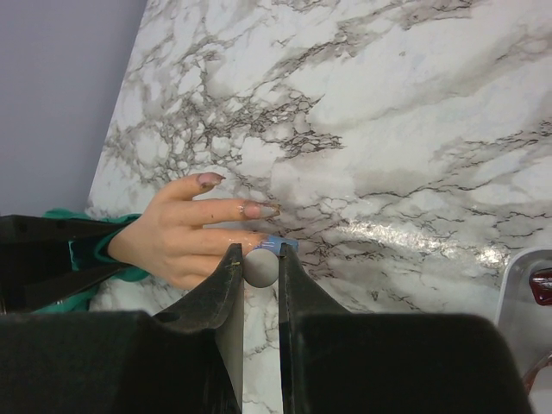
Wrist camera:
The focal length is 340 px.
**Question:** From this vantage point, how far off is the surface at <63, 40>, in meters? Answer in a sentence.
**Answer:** The surface at <63, 40> is at a depth of 0.610m.

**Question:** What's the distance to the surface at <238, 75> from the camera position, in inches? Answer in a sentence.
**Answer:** Measured from the camera, the surface at <238, 75> is 15.5in away.

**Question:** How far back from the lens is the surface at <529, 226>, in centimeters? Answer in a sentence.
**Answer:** The camera is separated from the surface at <529, 226> by 18.0cm.

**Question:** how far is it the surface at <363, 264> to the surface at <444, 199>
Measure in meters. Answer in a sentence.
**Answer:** The 3D distance between the surface at <363, 264> and the surface at <444, 199> comes to 0.069m.

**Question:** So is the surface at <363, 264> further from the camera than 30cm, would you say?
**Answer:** no

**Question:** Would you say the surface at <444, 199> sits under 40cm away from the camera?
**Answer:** yes

